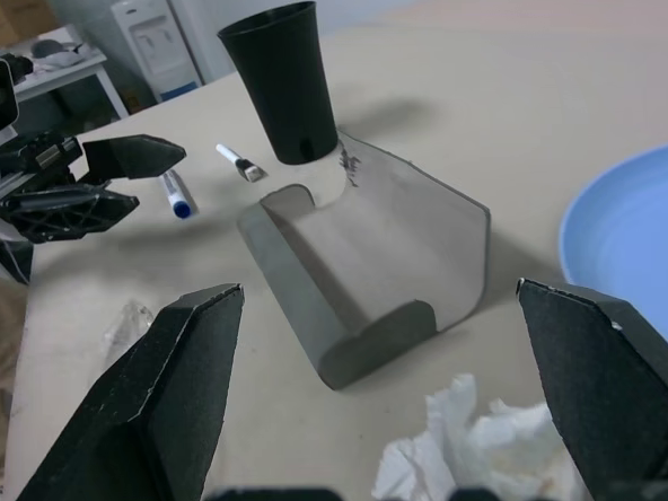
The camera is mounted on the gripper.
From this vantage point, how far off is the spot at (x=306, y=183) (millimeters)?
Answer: 343 millimeters
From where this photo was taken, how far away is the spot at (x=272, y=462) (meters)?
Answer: 0.173 meters
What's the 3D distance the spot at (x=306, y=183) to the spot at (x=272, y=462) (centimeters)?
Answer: 21.6 centimeters
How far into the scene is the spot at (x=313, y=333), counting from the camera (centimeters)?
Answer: 18.5 centimeters
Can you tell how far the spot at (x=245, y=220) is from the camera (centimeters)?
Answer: 27.3 centimeters
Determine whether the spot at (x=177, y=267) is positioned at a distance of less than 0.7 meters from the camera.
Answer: Yes
